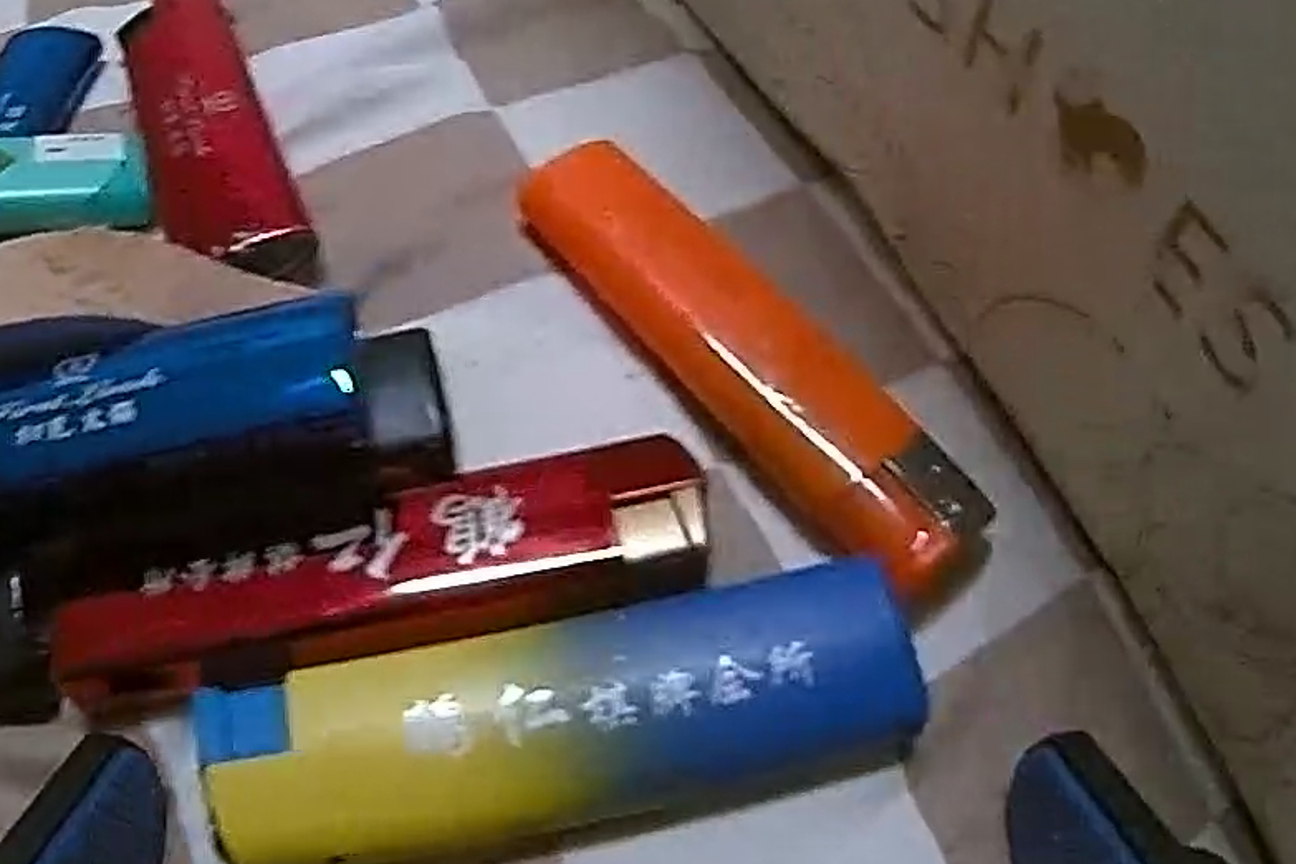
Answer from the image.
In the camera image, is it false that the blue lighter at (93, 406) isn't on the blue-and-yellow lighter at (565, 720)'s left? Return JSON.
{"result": "yes"}
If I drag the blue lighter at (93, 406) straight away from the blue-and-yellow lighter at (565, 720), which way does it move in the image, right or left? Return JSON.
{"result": "left"}
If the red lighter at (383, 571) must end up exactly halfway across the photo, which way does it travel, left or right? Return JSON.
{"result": "right"}
